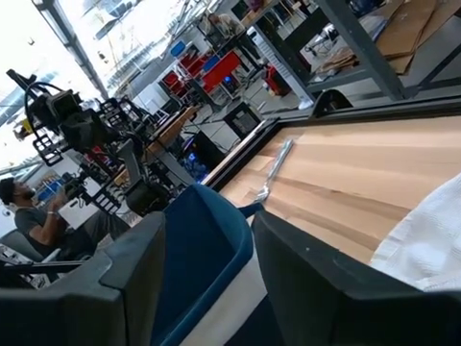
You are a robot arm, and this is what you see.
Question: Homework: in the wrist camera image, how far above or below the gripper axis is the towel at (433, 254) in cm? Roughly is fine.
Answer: down: 10 cm

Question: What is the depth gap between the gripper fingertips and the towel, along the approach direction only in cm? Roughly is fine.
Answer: 12 cm

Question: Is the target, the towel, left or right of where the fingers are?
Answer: right

